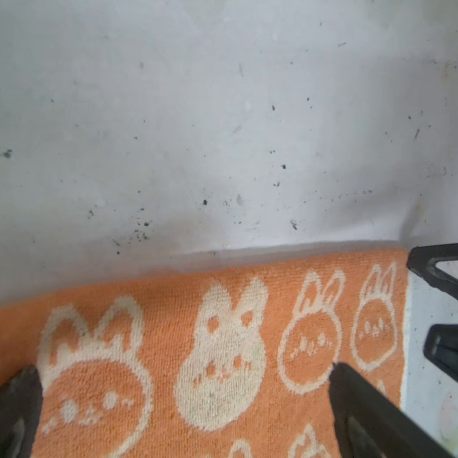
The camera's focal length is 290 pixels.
Is the orange towel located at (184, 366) at a distance of less than 7.2 cm from the tips of the gripper fingers? Write 1 for yes and 0 for no. -> 1
